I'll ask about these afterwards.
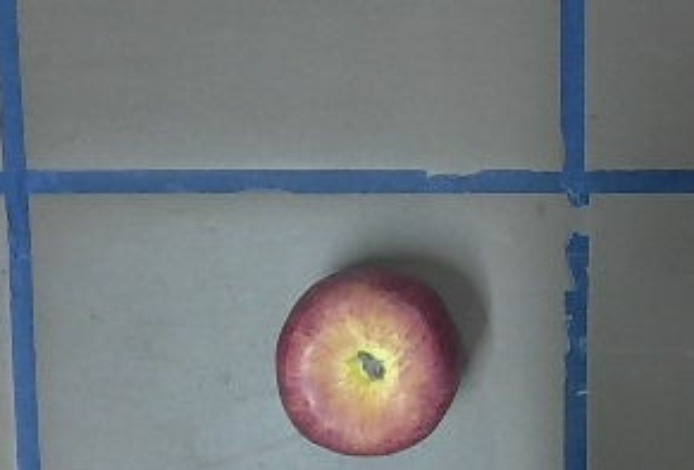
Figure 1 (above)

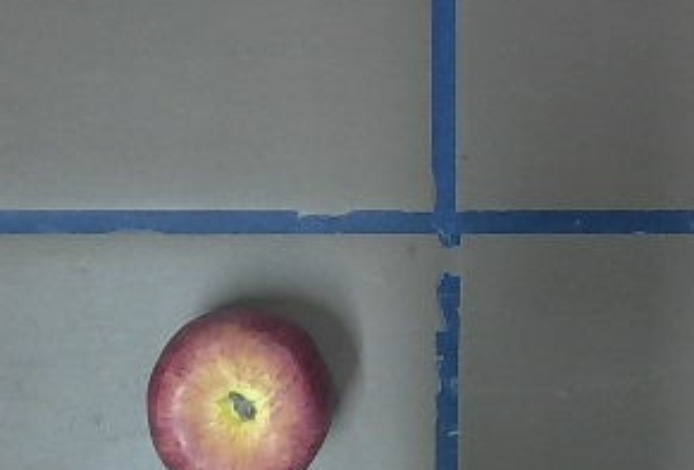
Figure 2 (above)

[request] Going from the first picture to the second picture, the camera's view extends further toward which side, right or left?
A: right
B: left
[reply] A
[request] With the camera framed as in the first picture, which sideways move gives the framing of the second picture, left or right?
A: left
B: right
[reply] B
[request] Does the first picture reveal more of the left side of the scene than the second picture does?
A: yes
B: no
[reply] A
